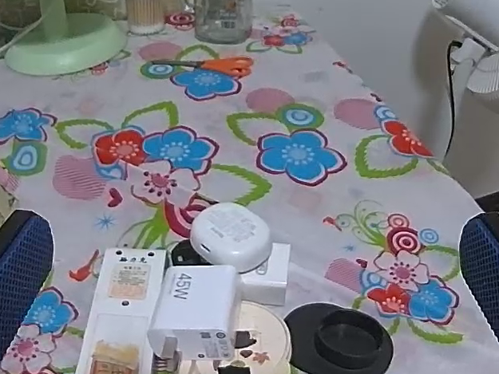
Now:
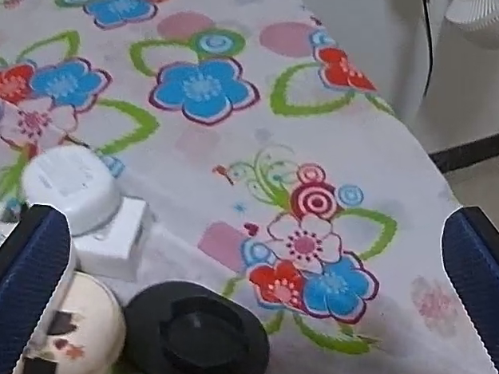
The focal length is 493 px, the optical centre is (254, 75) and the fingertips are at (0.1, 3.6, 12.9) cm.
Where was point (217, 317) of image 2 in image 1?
[355, 326]
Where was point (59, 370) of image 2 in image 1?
[252, 372]
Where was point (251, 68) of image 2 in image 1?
[334, 138]
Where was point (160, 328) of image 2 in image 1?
[314, 336]
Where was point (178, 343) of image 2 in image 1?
[335, 345]
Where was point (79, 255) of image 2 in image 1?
[243, 287]
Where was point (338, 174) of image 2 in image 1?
[417, 221]
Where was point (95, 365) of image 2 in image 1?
[278, 366]
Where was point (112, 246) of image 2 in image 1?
[274, 278]
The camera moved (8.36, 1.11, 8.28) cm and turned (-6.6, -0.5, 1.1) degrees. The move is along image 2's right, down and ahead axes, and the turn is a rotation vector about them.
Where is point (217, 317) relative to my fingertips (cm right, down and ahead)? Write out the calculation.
In image 1: (355, 326)
Lens distortion: too large to triangulate
Depth ≈ 20.0 cm
Right of the camera ≈ -1.6 cm
Down from the camera ≈ 10.8 cm
Offset = (right, down, depth) - fingertips = (-1.6, 10.8, 20.0) - (0.1, 3.6, 12.9) = (-1.7, 7.2, 7.1) cm
Would the fingertips close on that exact spot? no
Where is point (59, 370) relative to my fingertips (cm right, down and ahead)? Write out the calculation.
In image 1: (252, 372)
Lens distortion: too large to triangulate
Depth ≈ 16.5 cm
Right of the camera ≈ -8.1 cm
Down from the camera ≈ 12.2 cm
Offset = (right, down, depth) - fingertips = (-8.1, 12.2, 16.5) - (0.1, 3.6, 12.9) = (-8.2, 8.6, 3.6) cm
Would the fingertips close on that exact spot? no
